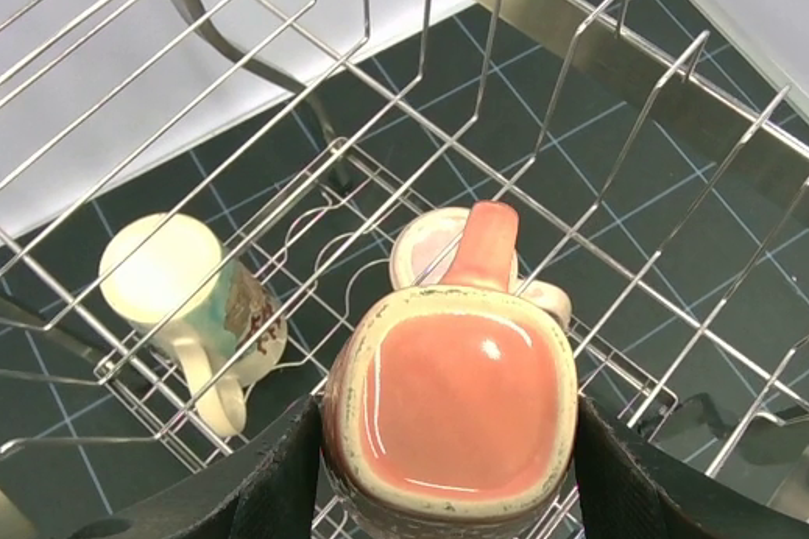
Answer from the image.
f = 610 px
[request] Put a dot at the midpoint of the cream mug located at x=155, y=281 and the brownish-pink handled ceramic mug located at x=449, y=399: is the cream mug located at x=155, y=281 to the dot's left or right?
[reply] left
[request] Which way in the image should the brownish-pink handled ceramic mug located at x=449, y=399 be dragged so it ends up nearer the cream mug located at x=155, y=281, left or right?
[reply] left
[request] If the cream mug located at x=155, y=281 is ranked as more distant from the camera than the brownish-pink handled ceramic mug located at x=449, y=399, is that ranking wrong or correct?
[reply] correct
